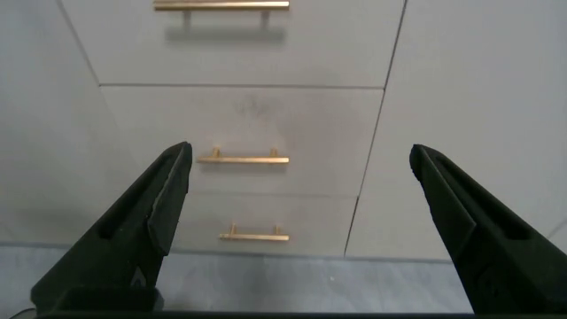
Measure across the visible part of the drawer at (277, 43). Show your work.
Physical size ≈ 35.6 cm
Edges: (81, 43), (393, 43)
Size in pixels = 393 - 81 = 312 px
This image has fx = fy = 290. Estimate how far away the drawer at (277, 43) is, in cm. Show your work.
Distance from the camera = focal length * physical size / size in pixels = 290 * 35.6 / 312 = 33.1 cm
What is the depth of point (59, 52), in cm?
34.1
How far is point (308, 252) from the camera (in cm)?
64.6
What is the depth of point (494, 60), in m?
0.325
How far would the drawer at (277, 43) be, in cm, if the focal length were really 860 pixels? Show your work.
Distance from the camera = focal length * physical size / size in pixels = 860 * 35.6 / 312 = 98.1 cm
